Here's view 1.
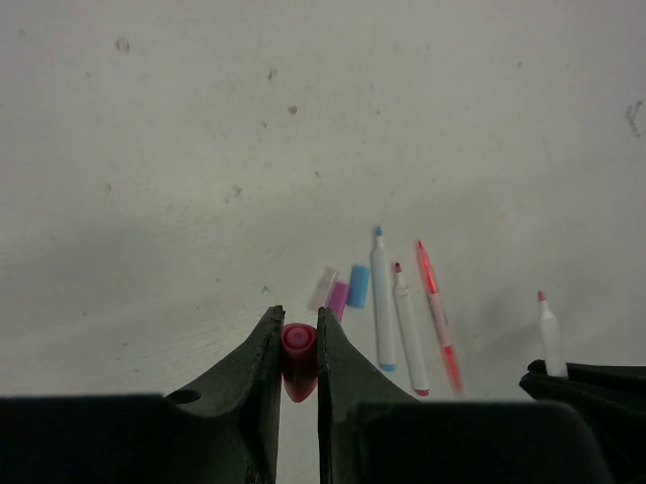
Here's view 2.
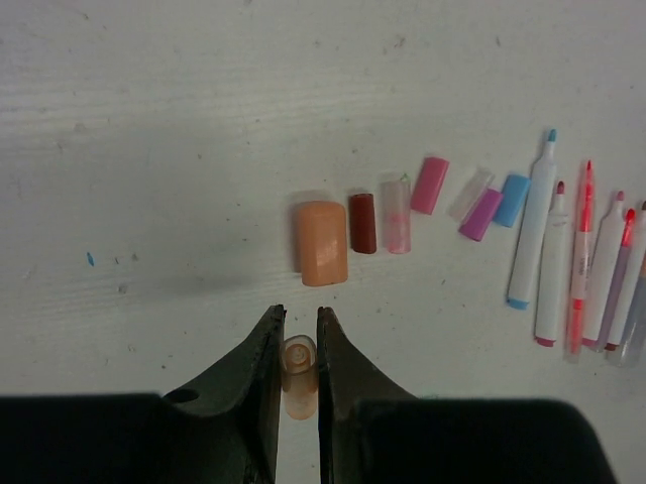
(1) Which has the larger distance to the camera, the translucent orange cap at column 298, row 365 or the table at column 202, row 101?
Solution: The table is further away.
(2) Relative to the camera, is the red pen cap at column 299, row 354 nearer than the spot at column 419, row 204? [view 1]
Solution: Yes.
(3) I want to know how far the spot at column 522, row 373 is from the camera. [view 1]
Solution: Roughly 388 millimetres.
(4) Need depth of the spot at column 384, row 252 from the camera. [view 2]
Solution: Somewhere near 220 millimetres.
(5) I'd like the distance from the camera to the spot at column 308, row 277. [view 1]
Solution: That's 281 millimetres.
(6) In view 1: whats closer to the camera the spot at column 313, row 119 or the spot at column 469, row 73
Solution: The spot at column 313, row 119, by the look of it.
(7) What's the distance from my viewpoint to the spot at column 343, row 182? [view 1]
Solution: Around 292 millimetres.
